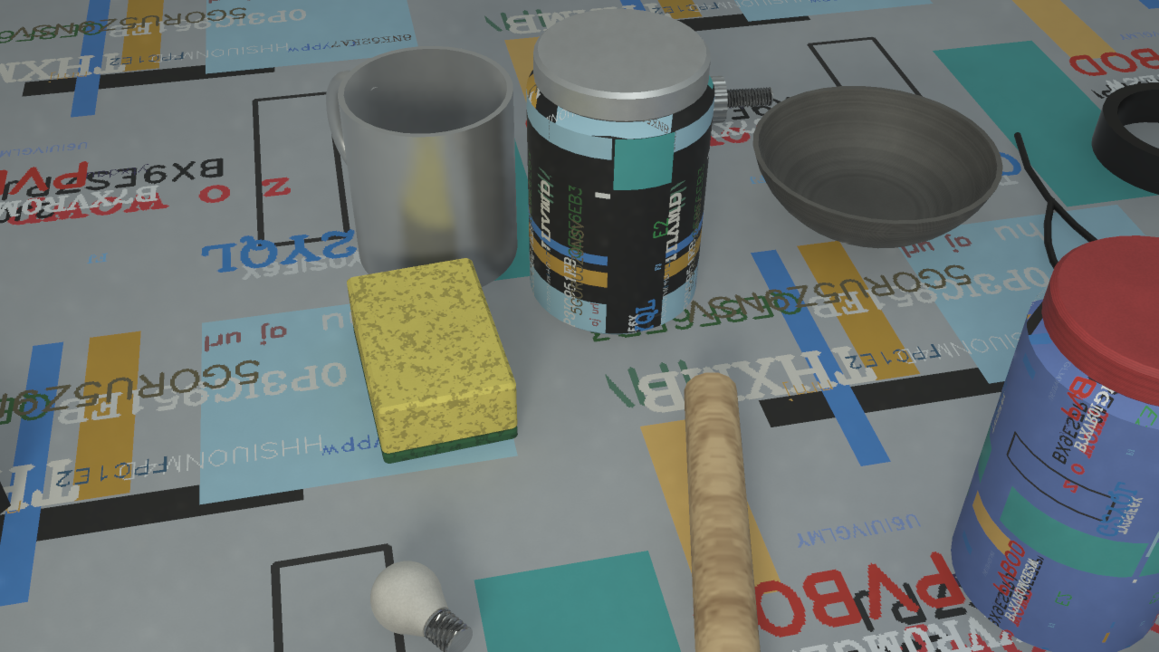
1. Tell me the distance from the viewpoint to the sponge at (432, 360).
22.0 inches
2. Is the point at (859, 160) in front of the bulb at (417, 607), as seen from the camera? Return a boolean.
false
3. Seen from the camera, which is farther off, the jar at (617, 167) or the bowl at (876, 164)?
the bowl
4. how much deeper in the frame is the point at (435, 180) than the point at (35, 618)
4.0 inches
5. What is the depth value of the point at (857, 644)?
19.3 inches
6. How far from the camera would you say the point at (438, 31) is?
33.9 inches
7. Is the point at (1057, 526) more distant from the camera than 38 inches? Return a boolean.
false
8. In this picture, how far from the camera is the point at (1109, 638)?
18.7 inches
